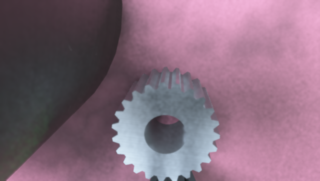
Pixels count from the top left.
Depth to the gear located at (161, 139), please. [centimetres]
8.7 centimetres

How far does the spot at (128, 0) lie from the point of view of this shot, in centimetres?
8.8 centimetres

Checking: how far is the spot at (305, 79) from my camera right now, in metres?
0.092 metres

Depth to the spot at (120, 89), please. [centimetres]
9.6 centimetres

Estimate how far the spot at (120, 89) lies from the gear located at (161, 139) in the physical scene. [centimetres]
2.3 centimetres

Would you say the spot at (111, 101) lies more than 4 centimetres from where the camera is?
yep

